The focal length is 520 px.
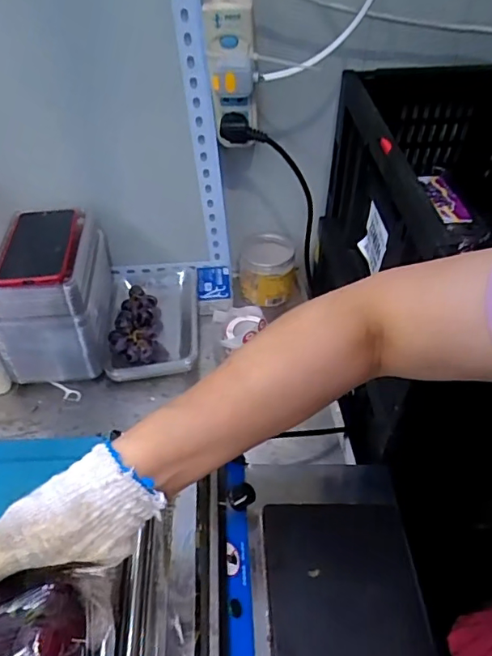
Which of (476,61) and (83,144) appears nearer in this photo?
(476,61)

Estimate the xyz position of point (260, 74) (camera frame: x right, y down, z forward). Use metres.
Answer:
(0.017, -0.284, 0.580)

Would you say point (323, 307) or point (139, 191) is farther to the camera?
point (139, 191)

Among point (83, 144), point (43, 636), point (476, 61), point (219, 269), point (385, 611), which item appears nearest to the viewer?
point (43, 636)

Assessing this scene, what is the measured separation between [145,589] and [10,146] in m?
0.621

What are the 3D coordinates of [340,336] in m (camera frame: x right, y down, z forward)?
(0.064, 0.006, 0.351)

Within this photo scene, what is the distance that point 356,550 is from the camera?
0.455 metres

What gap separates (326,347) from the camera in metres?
0.351

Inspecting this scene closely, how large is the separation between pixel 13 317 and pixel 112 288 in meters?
0.220

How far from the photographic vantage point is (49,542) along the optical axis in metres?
0.286

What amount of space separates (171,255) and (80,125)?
236 mm

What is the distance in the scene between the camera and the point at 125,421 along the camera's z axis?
0.694 m

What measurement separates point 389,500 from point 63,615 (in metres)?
0.359

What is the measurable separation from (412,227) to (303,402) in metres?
0.226

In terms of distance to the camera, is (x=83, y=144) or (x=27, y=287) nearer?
(x=27, y=287)

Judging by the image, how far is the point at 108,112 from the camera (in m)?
0.714

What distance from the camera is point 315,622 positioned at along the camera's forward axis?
410mm

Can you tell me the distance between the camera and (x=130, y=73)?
0.664 m

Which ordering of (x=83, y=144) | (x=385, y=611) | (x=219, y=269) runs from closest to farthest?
(x=385, y=611) < (x=83, y=144) < (x=219, y=269)

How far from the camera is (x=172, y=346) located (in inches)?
30.81

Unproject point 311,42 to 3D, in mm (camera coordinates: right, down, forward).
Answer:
(75, -329, 598)

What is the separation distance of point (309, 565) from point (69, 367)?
423 mm

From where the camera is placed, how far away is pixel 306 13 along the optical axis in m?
0.572
